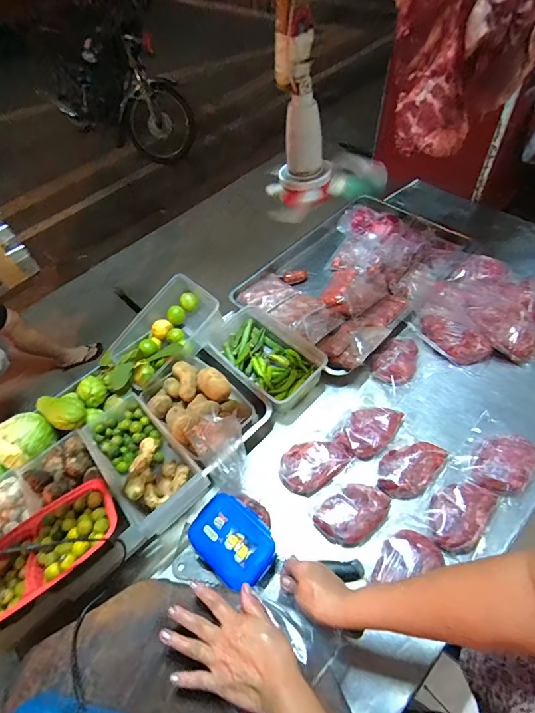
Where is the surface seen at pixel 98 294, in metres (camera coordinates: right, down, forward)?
(-0.949, -0.346, 2.116)

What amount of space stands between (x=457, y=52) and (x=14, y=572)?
44.03 inches

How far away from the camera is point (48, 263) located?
98.27 inches

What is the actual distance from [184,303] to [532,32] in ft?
2.732

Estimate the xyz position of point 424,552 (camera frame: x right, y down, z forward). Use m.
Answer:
(0.250, 0.313, 0.600)

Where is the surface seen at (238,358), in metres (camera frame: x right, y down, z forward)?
(-0.065, 0.004, 0.849)

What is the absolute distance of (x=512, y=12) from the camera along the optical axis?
1.999 ft

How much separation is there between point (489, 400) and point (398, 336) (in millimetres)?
229

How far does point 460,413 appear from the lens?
0.771 metres

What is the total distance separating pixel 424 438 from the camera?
29.21 inches

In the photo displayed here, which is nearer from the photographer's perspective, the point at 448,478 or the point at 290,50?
the point at 290,50

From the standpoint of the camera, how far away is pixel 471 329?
0.806 metres

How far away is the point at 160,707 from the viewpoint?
0.474 metres

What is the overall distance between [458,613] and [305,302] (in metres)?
0.684

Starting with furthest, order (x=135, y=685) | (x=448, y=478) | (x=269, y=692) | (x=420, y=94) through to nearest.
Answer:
(x=420, y=94) > (x=448, y=478) > (x=135, y=685) > (x=269, y=692)

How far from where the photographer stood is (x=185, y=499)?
62.6cm

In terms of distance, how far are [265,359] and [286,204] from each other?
378mm

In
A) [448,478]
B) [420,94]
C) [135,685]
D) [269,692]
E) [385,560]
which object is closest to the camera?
[269,692]

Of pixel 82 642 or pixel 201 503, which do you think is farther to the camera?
pixel 201 503

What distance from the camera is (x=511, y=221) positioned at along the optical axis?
1067mm

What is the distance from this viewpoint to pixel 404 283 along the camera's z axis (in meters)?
0.913

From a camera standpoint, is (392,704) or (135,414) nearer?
(392,704)

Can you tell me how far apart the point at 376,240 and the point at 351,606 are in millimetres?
868
